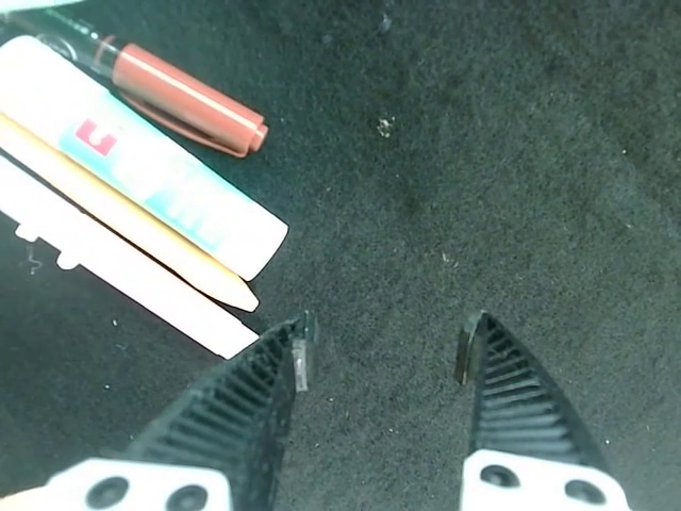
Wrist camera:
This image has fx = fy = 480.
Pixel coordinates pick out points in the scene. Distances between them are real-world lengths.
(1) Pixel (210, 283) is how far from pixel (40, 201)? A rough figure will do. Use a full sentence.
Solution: Going straight from pixel (40, 201) to pixel (210, 283) covers 60 mm.
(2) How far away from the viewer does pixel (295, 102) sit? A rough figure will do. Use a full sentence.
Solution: Pixel (295, 102) appears at a camera distance of 164 mm.
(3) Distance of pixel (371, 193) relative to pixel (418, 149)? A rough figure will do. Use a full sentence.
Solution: The distance of pixel (418, 149) from pixel (371, 193) is about 23 mm.
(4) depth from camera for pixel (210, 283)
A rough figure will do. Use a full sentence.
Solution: Pixel (210, 283) has a depth from the camera of 164 mm.
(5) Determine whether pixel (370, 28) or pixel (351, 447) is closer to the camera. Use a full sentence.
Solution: Of the two, pixel (370, 28) and pixel (351, 447), the one nearest the camera is pixel (370, 28).
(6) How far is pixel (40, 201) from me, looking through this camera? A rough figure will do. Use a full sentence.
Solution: Pixel (40, 201) lies at roughly 158 mm from the camera.
